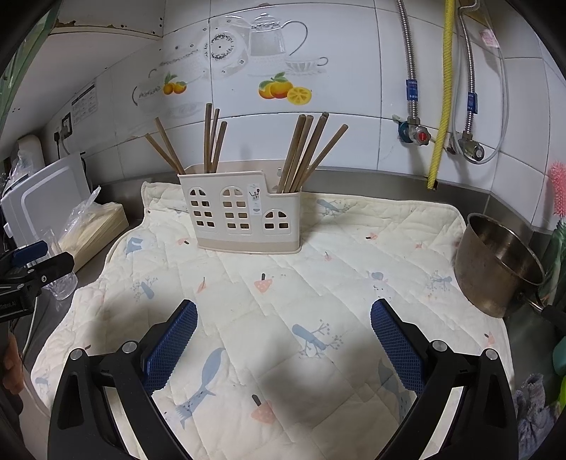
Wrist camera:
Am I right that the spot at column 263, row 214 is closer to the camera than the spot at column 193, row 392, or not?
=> No.
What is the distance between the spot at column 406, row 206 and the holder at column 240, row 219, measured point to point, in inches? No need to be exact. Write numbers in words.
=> Thirteen inches.
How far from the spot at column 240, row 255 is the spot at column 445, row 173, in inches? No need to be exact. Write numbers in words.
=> Eighteen inches.
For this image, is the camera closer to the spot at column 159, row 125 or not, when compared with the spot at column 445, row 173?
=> Yes.
